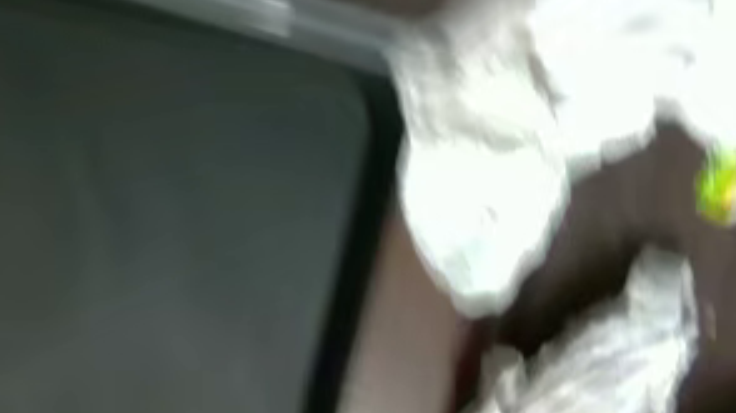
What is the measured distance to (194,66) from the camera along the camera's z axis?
259 mm

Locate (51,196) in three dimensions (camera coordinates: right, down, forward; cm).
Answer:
(-10.2, -0.3, 26.2)

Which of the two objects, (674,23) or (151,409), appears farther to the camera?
(151,409)

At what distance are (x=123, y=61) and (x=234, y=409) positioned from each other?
0.389 ft

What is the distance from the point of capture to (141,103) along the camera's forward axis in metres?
0.260

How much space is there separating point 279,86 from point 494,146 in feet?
0.248

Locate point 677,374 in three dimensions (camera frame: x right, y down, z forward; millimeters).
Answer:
(102, 55, 267)

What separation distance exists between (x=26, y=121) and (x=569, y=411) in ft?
0.644

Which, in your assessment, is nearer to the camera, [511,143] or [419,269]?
[511,143]

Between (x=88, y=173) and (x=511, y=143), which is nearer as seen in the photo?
(x=511, y=143)

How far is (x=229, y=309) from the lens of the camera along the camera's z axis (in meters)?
0.268

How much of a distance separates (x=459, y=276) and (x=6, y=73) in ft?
0.512

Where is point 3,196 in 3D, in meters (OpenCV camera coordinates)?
(-0.117, -0.003, 0.262)

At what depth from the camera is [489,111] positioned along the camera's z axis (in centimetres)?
22.0

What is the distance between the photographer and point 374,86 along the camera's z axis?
0.856ft

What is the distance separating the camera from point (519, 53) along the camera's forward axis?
214 mm

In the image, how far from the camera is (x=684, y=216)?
267mm

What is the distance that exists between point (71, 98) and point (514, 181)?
0.141 metres

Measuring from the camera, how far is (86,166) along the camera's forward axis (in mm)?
262

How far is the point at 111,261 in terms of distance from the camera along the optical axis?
0.265m

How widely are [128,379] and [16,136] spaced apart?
87mm
